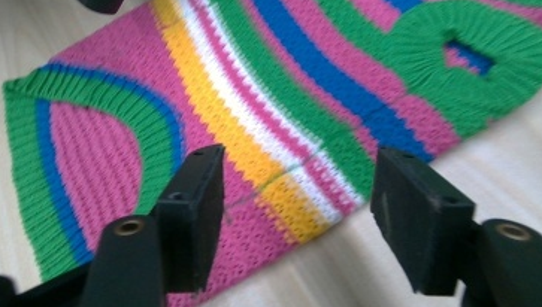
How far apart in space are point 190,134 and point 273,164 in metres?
0.04

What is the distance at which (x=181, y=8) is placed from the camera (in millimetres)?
184

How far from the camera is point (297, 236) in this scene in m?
0.13

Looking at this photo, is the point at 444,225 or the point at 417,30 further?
the point at 417,30

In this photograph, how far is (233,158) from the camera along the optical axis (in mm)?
148

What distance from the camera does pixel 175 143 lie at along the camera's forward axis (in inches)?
6.15

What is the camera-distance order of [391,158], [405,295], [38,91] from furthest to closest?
[38,91] > [405,295] > [391,158]

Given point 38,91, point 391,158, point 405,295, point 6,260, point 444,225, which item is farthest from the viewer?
point 38,91

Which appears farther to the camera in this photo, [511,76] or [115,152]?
[115,152]

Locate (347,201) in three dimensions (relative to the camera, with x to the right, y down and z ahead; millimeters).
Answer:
(31, 20, 133)

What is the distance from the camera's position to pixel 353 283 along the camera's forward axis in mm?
127

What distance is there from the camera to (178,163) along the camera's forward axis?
0.15 metres

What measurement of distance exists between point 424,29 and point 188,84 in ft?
0.39

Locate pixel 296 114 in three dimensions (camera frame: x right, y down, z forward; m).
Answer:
(0.012, -0.018, 0.150)

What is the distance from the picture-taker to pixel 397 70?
0.487 ft

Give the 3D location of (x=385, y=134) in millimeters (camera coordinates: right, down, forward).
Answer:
(49, -8, 139)

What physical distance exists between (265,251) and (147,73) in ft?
0.37

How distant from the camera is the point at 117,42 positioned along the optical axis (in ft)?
0.59

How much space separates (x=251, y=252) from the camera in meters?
0.13

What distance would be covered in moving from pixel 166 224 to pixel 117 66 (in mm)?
139

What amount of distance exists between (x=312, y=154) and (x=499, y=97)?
0.08 m

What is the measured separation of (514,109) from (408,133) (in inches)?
1.87
